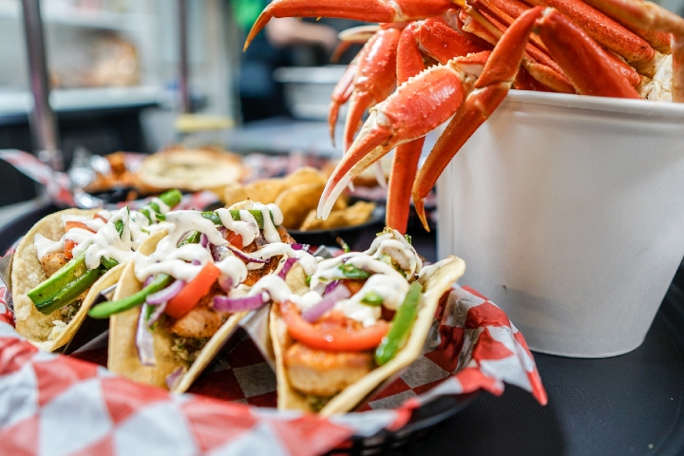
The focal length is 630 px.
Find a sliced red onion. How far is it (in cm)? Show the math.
Position in the image: (144, 339)
Edge pixels: (142, 304), (146, 365)
Apparent size = sqrt((146 - 142)^2 + (365 - 304)^2) = 61 px
Actual size ≈ 3.2 cm
Distance = focal length * actual size / apparent size = 630 * 3.2 / 61 = 33.0 cm
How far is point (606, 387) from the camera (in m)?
0.383
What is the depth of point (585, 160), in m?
0.366
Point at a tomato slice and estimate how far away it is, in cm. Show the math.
Position in the image: (332, 333)
Edge pixels: (285, 322), (379, 342)
Apparent size = sqrt((379 - 285)^2 + (342 - 322)^2) = 96 px
Actual size ≈ 4.8 cm
Distance = focal length * actual size / apparent size = 630 * 4.8 / 96 = 31.5 cm
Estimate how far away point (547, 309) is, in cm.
41.0
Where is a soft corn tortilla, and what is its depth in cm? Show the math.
Position in the image: (378, 373)
Edge pixels: (277, 402), (464, 271)
Apparent size = sqrt((464 - 277)^2 + (402 - 271)^2) = 228 px
Actual size ≈ 11.4 cm
Distance = focal length * actual size / apparent size = 630 * 11.4 / 228 = 31.5 cm
